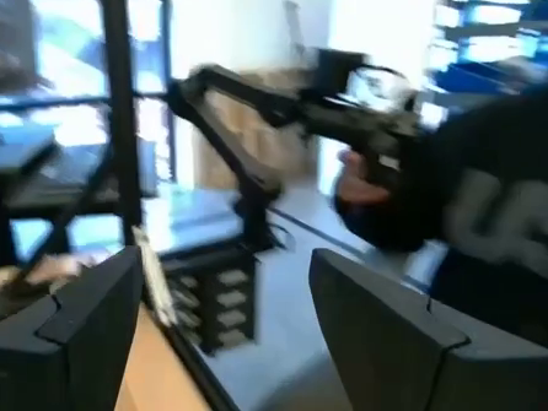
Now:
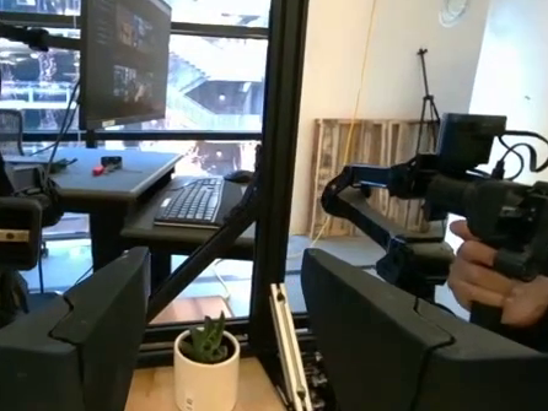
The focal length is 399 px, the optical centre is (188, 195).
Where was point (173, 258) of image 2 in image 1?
hidden
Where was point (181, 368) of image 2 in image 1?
hidden
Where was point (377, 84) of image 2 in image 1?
[252, 36]
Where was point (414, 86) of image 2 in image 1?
[284, 37]
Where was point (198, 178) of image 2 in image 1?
[82, 146]
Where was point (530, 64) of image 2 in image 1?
[371, 13]
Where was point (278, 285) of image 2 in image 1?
[138, 226]
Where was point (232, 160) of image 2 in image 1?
hidden
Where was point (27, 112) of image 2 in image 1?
out of view
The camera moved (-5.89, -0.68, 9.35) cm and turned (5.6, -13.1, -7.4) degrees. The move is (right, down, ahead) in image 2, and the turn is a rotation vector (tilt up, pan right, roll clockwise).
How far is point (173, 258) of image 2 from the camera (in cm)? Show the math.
In image 1: hidden, so can't triangulate
Depth ≈ 90.2 cm
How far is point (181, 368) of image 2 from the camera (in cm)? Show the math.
In image 1: hidden, so can't triangulate
Depth ≈ 44.6 cm
